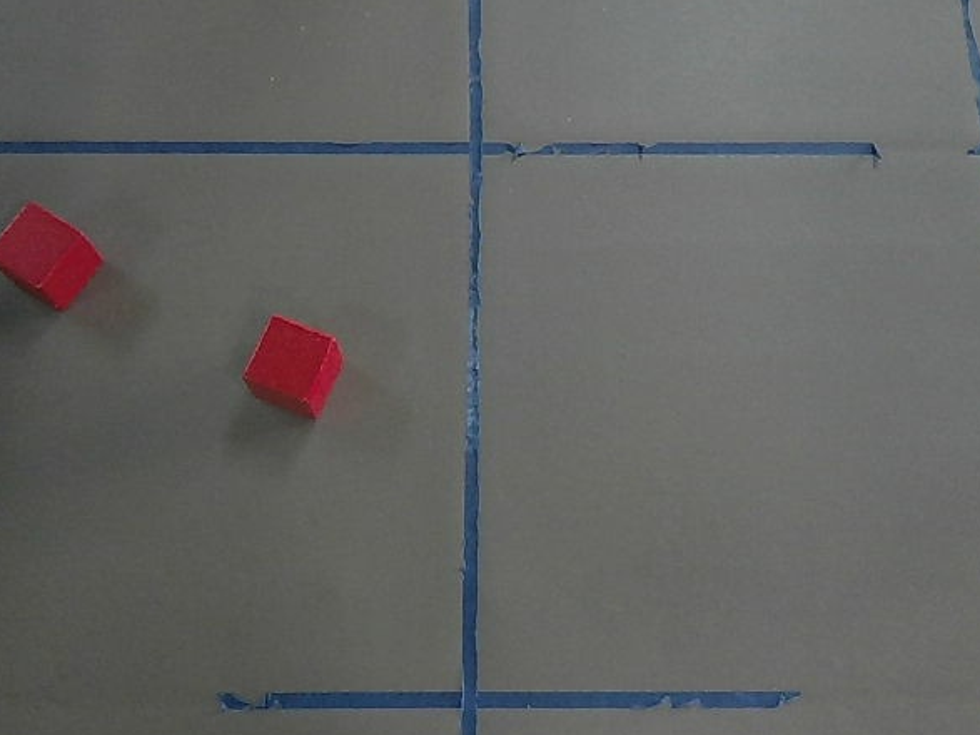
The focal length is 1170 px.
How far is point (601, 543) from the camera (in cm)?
79.0
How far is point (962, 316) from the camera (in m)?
0.852
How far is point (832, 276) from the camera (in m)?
0.863
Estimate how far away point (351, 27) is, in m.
0.935
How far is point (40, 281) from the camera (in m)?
0.815
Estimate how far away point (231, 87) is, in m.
0.920
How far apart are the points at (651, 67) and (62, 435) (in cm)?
52.2
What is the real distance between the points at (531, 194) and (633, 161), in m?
0.083
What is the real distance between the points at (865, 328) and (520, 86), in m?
0.320
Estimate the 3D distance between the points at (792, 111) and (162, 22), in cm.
50.3
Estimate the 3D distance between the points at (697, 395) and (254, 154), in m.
0.380
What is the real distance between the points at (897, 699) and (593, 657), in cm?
19.9
